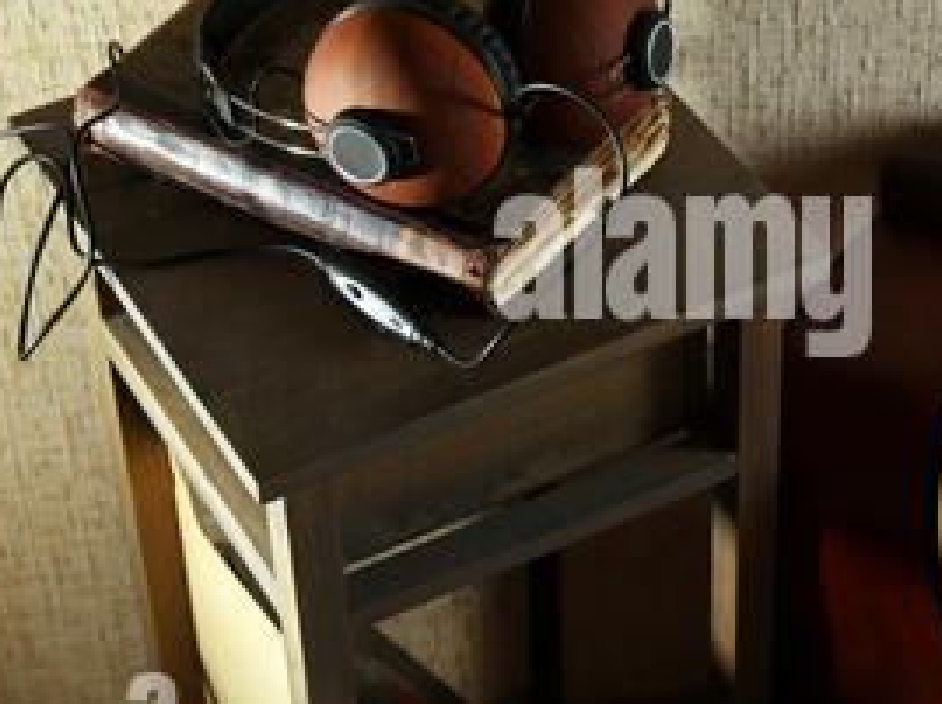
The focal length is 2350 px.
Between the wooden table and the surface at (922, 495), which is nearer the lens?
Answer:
wooden table
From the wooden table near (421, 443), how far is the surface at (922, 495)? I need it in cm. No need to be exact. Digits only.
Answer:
26
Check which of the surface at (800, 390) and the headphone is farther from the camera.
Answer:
surface at (800, 390)
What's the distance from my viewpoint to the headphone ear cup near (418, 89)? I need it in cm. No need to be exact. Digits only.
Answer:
89
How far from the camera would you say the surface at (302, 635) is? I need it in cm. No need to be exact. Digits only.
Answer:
92
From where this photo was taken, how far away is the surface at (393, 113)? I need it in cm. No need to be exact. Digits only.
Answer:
89
